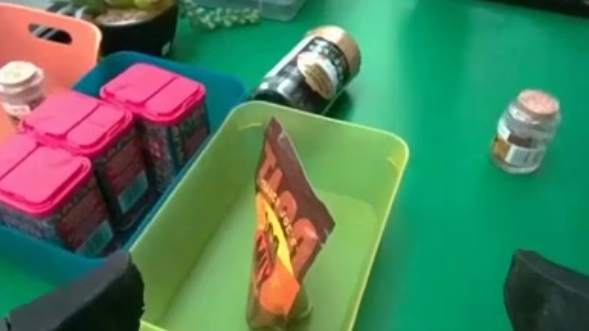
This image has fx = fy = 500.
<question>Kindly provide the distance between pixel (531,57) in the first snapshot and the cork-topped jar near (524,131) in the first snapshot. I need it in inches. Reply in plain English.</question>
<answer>Taking depth into account, pixel (531,57) in the first snapshot and the cork-topped jar near (524,131) in the first snapshot are 7.7 inches apart.</answer>
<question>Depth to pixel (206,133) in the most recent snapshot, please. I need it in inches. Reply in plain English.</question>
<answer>The camera sees pixel (206,133) in the most recent snapshot at a depth of 14.4 inches.</answer>
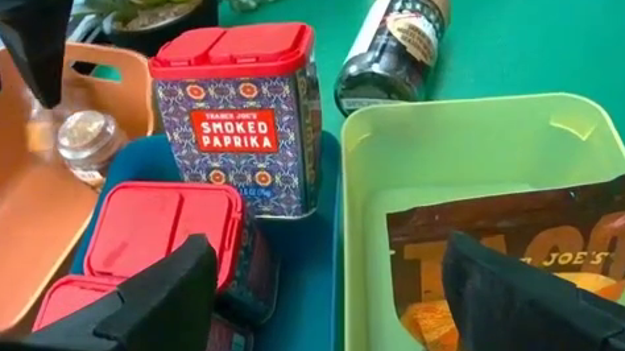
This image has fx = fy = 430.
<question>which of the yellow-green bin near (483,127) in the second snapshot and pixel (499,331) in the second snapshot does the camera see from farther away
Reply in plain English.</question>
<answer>From the camera's viewpoint, the farther of the yellow-green bin near (483,127) in the second snapshot and pixel (499,331) in the second snapshot is the yellow-green bin near (483,127) in the second snapshot.</answer>
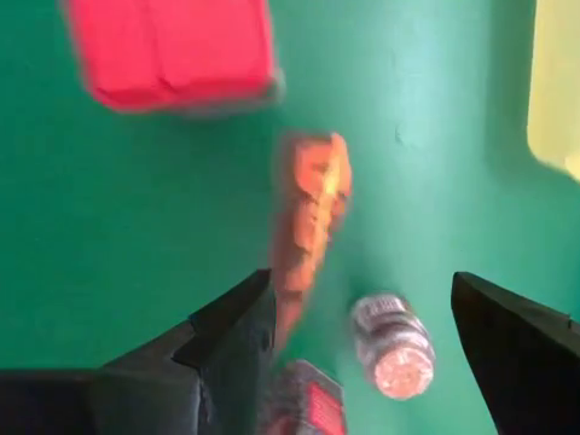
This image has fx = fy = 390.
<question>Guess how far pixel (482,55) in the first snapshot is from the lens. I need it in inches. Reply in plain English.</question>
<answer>Pixel (482,55) in the first snapshot sits 21.4 inches from the camera.</answer>
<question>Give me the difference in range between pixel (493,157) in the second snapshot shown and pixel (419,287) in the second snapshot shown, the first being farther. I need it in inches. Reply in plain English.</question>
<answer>Along the depth axis, pixel (493,157) in the second snapshot shown lies beyond pixel (419,287) in the second snapshot shown by 4.2 inches.</answer>
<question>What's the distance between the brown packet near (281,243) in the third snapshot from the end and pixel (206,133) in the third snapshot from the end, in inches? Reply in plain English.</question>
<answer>The direct distance between the brown packet near (281,243) in the third snapshot from the end and pixel (206,133) in the third snapshot from the end works out to 5.8 inches.</answer>
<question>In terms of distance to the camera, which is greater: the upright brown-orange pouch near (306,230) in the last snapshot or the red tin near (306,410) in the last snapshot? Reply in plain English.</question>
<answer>Seen from the camera, of the upright brown-orange pouch near (306,230) in the last snapshot and the red tin near (306,410) in the last snapshot the further one is the red tin.</answer>
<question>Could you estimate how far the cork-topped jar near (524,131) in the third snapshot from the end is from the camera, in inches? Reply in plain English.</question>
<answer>Seen from the camera, the cork-topped jar near (524,131) in the third snapshot from the end lies at a depth of 15.3 inches.</answer>
